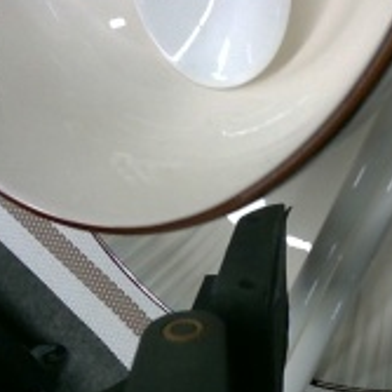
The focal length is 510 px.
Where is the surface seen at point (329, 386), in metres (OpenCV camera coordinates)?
(0.034, 0.049, 0.125)

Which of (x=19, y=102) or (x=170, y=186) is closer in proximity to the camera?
(x=170, y=186)

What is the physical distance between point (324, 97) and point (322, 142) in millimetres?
49

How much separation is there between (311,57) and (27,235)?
148mm

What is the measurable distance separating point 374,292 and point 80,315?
13.2 centimetres

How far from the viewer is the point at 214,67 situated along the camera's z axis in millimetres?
128

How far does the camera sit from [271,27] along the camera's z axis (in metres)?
0.116

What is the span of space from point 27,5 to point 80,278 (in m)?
0.112

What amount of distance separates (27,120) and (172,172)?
0.034 meters

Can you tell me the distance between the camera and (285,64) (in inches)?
4.82

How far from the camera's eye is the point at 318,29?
0.118 meters

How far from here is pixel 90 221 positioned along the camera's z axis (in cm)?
9.3

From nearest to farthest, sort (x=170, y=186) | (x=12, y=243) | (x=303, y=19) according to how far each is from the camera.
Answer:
(x=170, y=186), (x=303, y=19), (x=12, y=243)

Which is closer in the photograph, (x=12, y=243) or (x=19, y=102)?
(x=19, y=102)

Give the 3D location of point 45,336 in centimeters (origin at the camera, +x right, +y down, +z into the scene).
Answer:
(-37.3, 36.3, 140.7)

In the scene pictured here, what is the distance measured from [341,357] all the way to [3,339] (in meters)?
1.337

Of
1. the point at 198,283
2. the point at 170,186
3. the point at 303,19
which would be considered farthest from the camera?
the point at 198,283

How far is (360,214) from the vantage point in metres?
0.116

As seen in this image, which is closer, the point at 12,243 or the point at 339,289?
the point at 339,289

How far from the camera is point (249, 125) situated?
12.3 cm

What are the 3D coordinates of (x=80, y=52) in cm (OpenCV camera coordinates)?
(-2.6, -3.4, 13.3)

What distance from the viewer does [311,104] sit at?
0.373 feet

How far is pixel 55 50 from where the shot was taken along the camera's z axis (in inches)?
5.13
